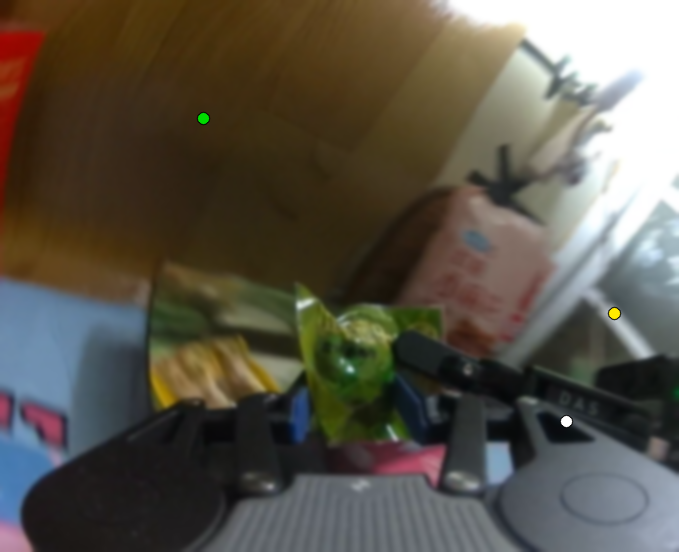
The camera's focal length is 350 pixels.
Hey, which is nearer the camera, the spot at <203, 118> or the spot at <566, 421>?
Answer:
The spot at <566, 421>
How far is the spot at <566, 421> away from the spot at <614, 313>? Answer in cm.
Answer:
61.3 cm
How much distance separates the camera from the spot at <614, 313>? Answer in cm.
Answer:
48.9 cm
